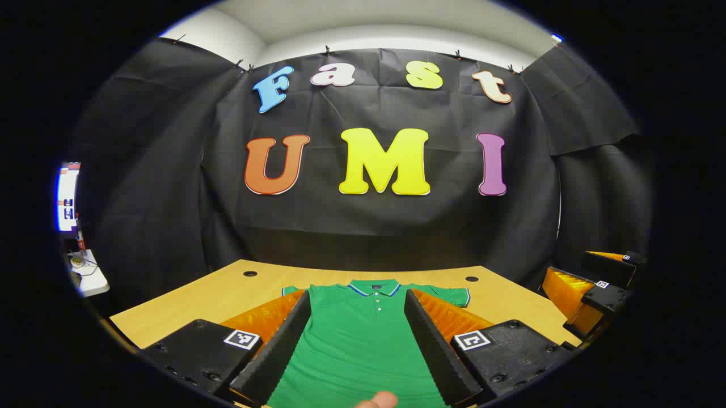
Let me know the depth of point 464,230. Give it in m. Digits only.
0.616
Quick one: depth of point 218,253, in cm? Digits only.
59.6
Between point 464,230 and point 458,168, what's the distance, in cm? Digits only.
26.8
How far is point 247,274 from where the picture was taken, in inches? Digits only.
19.3
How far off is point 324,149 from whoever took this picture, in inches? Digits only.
23.7
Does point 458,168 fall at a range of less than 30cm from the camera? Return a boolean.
false
